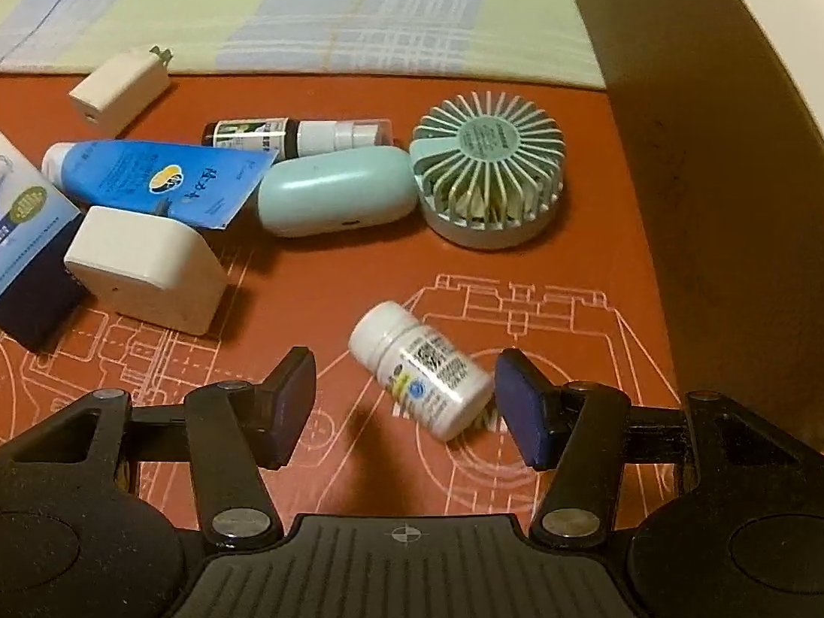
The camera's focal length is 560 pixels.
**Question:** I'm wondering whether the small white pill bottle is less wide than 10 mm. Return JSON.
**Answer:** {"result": false}

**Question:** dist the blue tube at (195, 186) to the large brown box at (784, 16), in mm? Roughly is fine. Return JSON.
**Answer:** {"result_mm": 373}

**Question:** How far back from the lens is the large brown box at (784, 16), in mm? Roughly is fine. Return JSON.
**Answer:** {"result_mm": 297}

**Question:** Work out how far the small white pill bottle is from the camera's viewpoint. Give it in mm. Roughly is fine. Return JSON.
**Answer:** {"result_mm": 170}

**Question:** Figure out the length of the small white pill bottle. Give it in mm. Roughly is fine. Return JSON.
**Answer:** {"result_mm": 50}

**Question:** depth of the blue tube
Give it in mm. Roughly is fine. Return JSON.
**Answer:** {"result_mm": 228}

